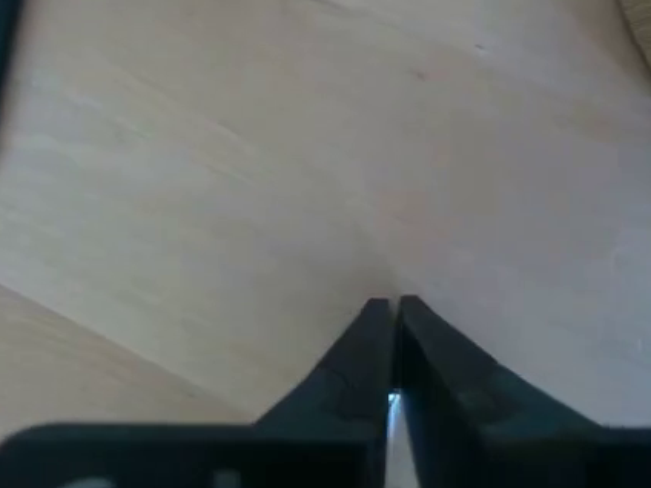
**Question:** Report the depth value at the point at (519, 105). (Unit: millimetres)
**Answer:** 99 mm, roughly.

**Question:** What is the depth value of the point at (438, 6)? (Unit: millimetres)
**Answer:** Approximately 103 mm.

**Question:** Measure how far the point at (117, 37) and the point at (228, 384) are from each other. (Unit: millimetres)
**Answer:** Roughly 79 mm in a straight line.

**Question:** How far back from the lens is the point at (117, 37)? (Unit: millimetres)
**Answer:** Its depth is about 112 mm.

**Question:** Tell me the distance from the viewpoint to the point at (564, 177). (Unit: millimetres)
**Answer:** About 97 mm.

